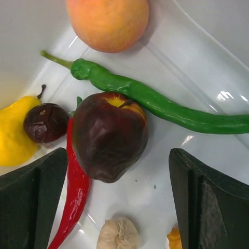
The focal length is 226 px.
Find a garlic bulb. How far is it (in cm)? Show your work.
Pixel: (117, 235)
Edges: (99, 233), (137, 233)
Size in pixels = 137 − 99 = 38 px
Actual size ≈ 4.0 cm
Depth = focal length × actual size ÷ size in pixels = 226 × 4.0 ÷ 38 = 23.8 cm
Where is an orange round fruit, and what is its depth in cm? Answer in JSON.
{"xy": [107, 21], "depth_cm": 18.3}
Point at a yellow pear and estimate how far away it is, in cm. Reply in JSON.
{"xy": [3, 139], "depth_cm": 24.7}
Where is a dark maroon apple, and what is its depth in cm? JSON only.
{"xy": [109, 129], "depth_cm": 18.6}
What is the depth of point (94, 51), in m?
0.255
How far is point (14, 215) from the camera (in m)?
0.080
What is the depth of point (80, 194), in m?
0.260
